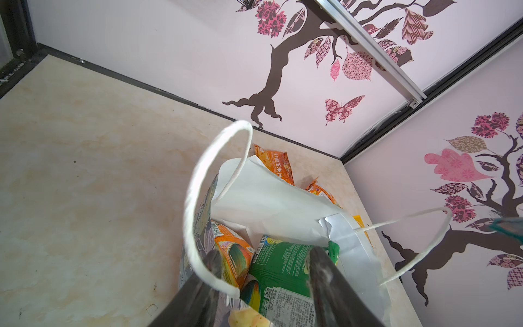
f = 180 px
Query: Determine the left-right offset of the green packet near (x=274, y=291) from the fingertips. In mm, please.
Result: 15mm right
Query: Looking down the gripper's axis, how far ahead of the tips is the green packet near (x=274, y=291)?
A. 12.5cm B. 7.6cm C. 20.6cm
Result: B.
